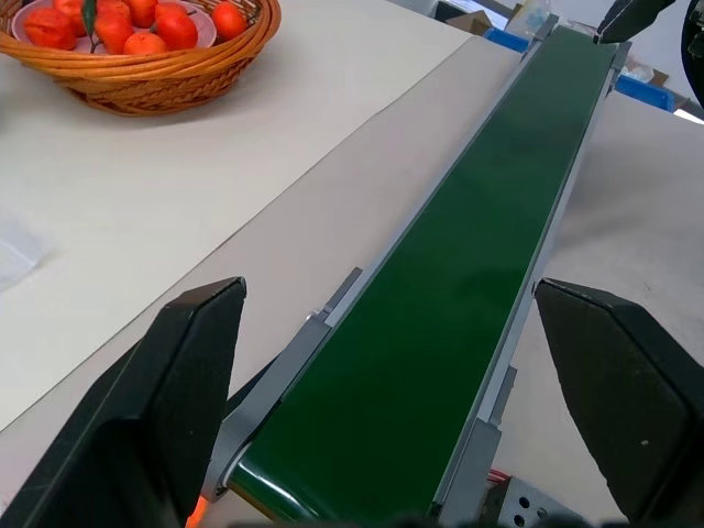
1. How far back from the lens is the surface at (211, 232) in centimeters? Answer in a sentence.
It's 34.3 centimeters away.
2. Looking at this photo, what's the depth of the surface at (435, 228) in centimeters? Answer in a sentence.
Its depth is about 29.0 centimeters.
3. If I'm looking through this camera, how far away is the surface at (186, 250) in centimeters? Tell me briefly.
Looks like 33.0 centimeters.
